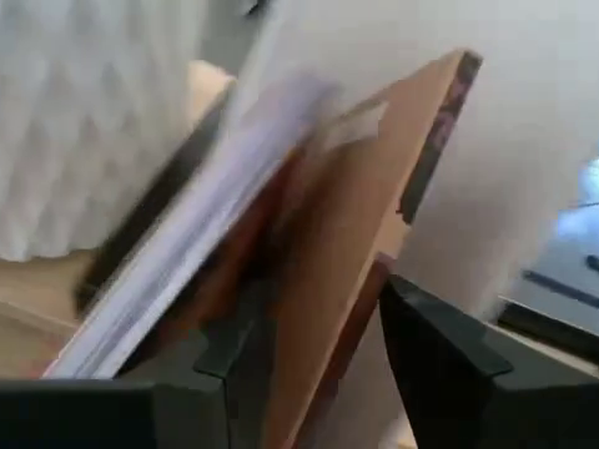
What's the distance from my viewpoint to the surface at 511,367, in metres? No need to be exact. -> 0.06 m
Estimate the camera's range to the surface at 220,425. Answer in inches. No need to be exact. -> 2 in
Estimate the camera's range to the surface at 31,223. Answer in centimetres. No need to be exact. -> 13 cm
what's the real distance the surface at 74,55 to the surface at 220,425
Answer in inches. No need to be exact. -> 3 in
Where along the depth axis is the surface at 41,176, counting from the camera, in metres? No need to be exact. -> 0.12 m
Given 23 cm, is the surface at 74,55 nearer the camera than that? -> Yes
